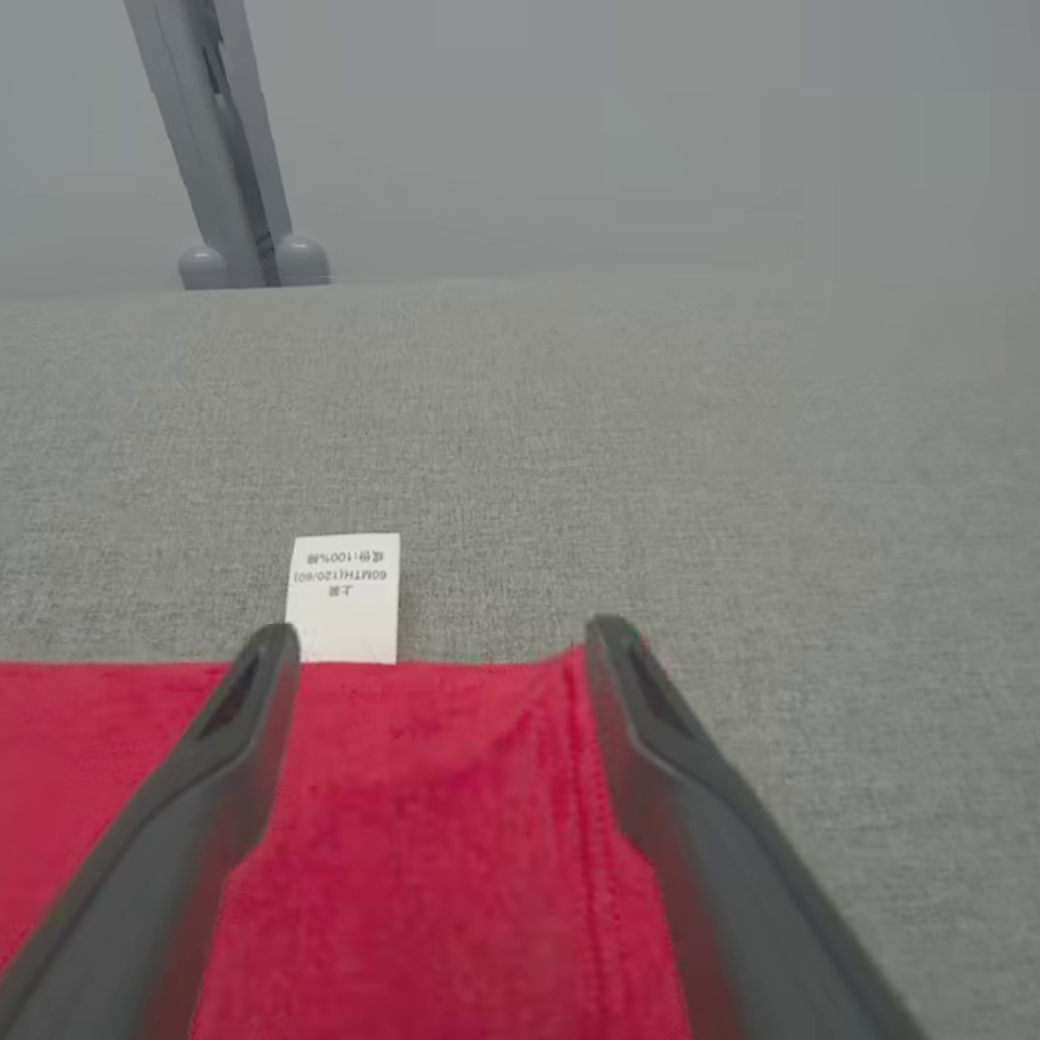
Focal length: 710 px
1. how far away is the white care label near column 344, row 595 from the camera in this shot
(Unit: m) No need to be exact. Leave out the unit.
0.16
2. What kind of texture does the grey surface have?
It has a fine, flecked woven texture.
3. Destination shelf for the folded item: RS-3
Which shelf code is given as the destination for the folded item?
The destination shelf is RS-3.
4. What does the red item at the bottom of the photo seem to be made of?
It seems to be made of soft fabric.
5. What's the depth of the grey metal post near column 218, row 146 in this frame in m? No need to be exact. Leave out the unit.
0.49
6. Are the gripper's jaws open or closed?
The gripper's jaws are open.
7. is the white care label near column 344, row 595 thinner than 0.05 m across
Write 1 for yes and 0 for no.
1
